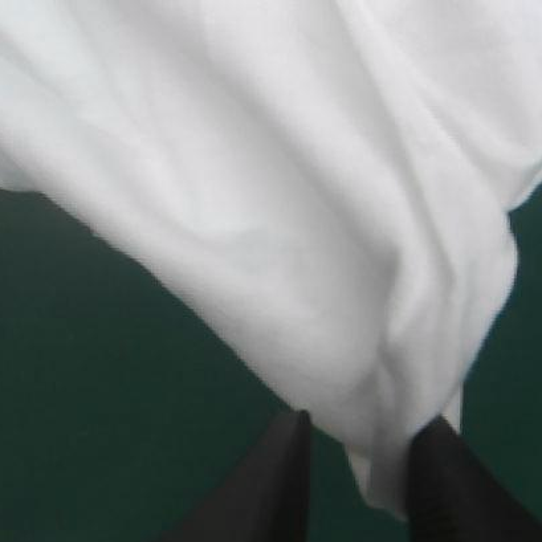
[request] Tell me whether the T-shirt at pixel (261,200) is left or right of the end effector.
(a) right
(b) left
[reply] (b)
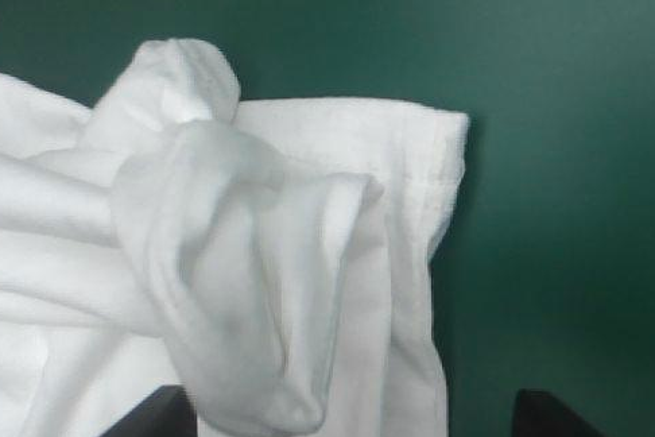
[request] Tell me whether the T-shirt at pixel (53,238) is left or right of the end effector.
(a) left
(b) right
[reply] (a)
